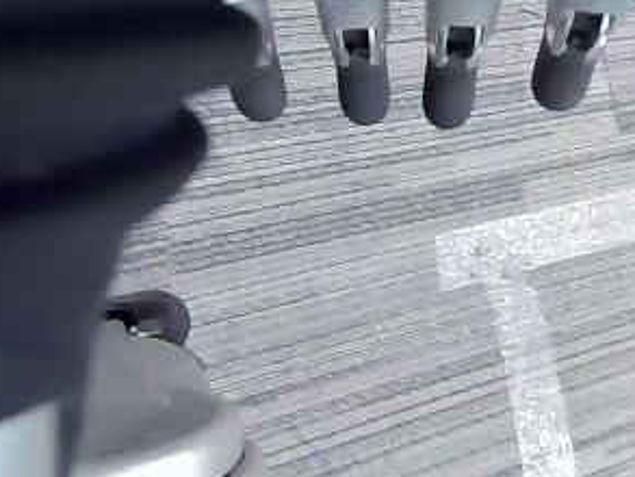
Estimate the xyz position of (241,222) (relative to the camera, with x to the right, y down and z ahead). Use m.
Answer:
(-0.061, -0.014, 0.566)

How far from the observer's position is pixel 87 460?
254 millimetres

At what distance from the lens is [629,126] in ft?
2.15

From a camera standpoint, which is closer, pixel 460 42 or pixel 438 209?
pixel 460 42

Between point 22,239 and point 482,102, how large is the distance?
589mm

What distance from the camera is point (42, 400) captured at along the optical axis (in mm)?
84

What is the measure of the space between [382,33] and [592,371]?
573mm

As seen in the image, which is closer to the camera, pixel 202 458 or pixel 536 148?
pixel 202 458

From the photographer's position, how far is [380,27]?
16.4cm

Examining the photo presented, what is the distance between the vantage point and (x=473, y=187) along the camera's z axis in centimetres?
61.5

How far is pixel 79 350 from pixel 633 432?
697 millimetres

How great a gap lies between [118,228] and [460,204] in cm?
56.1

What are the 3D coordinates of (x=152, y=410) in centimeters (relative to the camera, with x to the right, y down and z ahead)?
(-6.4, 6.6, 28.3)

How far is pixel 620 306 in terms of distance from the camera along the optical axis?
0.66 metres

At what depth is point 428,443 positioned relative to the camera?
624 millimetres

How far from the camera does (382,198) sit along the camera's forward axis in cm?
59.3

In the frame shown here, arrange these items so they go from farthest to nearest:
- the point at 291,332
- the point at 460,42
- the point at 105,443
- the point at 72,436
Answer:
1. the point at 291,332
2. the point at 105,443
3. the point at 460,42
4. the point at 72,436

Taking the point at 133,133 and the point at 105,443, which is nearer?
the point at 133,133

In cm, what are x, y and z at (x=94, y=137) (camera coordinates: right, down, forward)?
(-2.0, -0.9, 6.2)

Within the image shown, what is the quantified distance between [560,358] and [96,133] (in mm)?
646

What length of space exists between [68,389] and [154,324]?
1.431ft

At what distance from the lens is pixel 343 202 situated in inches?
23.03

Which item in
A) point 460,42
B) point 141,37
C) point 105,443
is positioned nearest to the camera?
point 141,37
